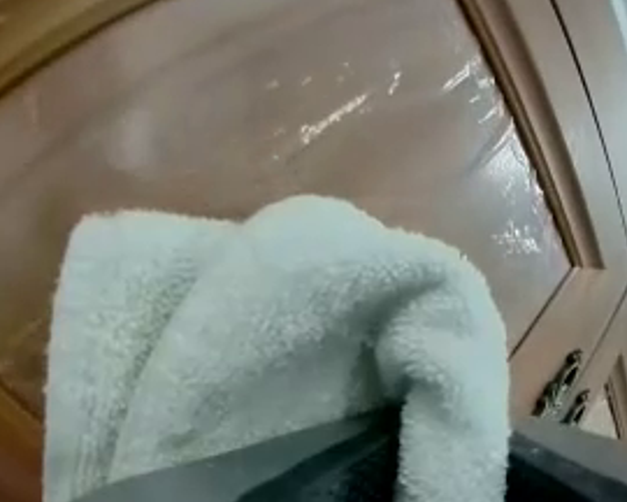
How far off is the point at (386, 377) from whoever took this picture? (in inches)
The z-distance from the camera to the point at (386, 377) is 3.5 inches.
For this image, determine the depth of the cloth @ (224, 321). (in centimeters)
Measured from the camera, the cloth @ (224, 321) is 8.9 centimeters away.
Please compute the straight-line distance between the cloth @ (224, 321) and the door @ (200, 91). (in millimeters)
The vector from the cloth @ (224, 321) to the door @ (200, 91) has a length of 55 millimeters.
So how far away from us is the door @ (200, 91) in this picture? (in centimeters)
In this image, the depth of the door @ (200, 91) is roughly 8.1 centimeters.
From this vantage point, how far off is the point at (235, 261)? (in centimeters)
Measured from the camera, the point at (235, 261) is 9.1 centimeters away.
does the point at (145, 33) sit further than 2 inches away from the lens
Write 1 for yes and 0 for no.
1
